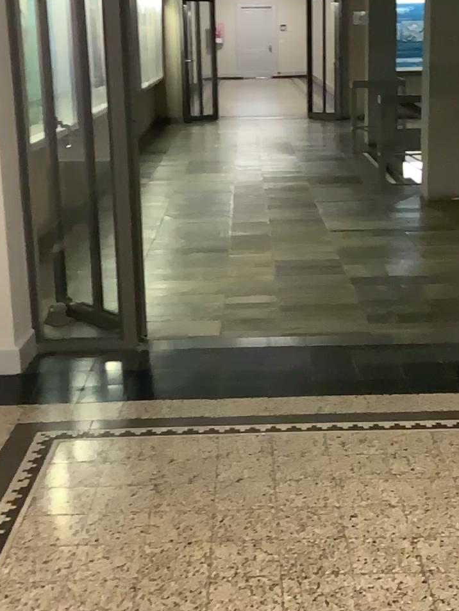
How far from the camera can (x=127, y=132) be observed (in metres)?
4.85

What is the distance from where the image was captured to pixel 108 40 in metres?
4.75

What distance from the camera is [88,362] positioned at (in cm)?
461

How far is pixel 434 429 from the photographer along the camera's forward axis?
390 cm

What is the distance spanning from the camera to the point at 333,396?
4.29 m

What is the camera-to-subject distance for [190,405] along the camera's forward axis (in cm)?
424

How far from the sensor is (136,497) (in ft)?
11.2

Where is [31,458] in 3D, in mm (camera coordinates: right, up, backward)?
(-713, -549, -3742)

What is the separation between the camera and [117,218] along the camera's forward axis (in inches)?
192

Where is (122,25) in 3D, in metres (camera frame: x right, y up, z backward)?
(-0.50, 1.31, -4.75)

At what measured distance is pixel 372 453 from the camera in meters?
3.71
